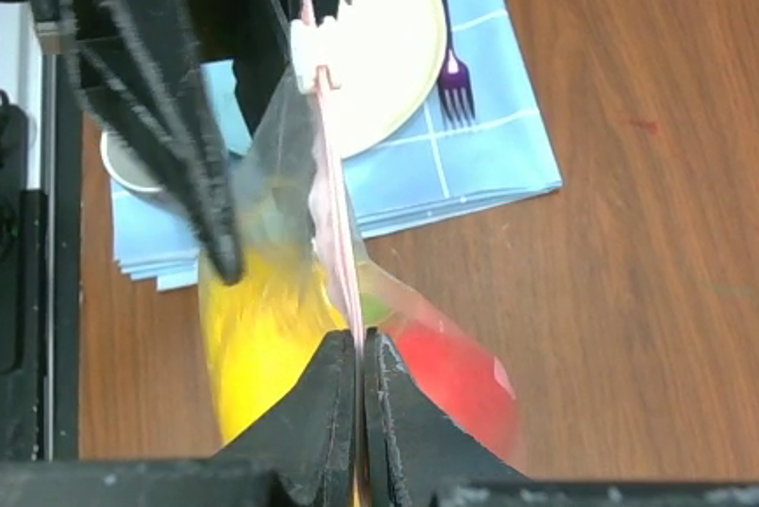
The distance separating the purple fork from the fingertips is 38.4 centimeters.
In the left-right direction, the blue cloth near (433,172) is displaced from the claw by 4.7 centimeters right.
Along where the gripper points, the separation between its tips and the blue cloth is 27.3 centimeters.
